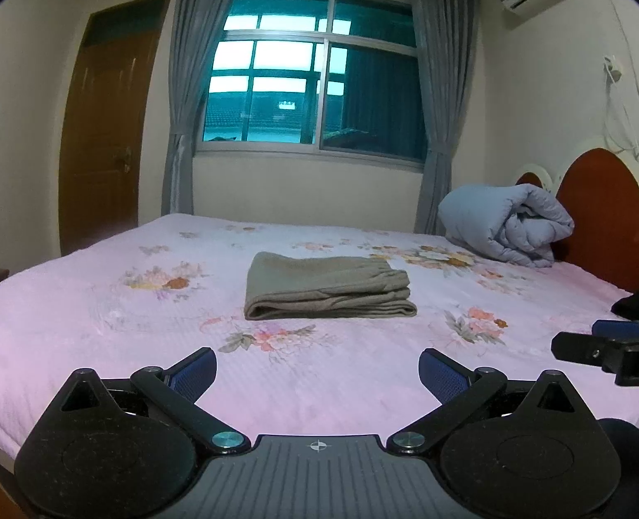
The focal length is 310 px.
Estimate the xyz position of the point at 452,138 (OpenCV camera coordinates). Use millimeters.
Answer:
(941, -879, 1946)

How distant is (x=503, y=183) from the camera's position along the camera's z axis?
1.822 metres

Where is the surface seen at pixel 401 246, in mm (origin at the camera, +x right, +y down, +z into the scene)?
(322, -52, 1200)

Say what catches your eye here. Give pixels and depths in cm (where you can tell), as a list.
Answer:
- bed (112,322): 39.7 cm
- folded pants (327,289): 51.6 cm
- window (314,74)

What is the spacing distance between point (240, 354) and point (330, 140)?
195.9cm

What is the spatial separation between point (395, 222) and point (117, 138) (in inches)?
84.30

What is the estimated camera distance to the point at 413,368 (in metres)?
0.365

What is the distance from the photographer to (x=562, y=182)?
46.14 inches

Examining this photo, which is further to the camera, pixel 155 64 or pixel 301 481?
pixel 155 64

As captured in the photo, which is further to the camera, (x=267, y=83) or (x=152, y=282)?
(x=267, y=83)

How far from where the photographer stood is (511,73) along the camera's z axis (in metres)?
1.559

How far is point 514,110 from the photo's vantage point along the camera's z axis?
1609 mm

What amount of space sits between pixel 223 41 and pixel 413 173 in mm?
1740

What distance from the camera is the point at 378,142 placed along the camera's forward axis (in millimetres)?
2079

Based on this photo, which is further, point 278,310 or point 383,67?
point 383,67

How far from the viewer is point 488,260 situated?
114.4 cm

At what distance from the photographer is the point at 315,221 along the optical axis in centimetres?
205.7

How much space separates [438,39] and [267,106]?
4.521 ft
